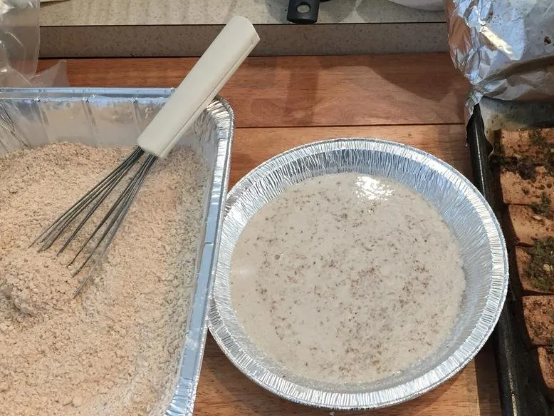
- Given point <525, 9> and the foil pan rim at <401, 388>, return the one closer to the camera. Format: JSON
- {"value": "foil pan rim at <401, 388>"}
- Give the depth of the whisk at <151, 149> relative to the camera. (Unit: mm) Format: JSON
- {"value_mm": 556}
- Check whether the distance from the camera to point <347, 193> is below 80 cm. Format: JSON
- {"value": true}
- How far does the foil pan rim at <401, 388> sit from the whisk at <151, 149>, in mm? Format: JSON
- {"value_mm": 255}
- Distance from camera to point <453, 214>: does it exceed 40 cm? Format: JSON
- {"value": true}
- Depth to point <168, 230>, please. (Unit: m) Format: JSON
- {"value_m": 0.566}
